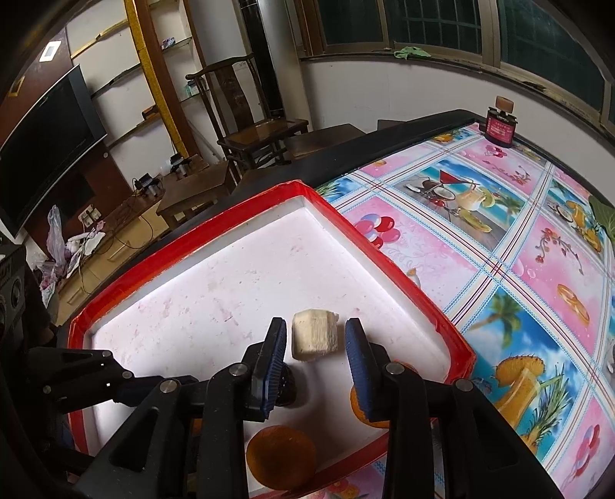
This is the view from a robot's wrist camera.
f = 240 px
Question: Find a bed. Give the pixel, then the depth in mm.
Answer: I can't answer that: there isn't a bed in the photo.

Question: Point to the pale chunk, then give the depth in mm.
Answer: 314,338, 117 millimetres

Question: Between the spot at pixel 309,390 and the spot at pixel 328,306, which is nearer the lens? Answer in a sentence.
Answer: The nearer one is the spot at pixel 309,390.

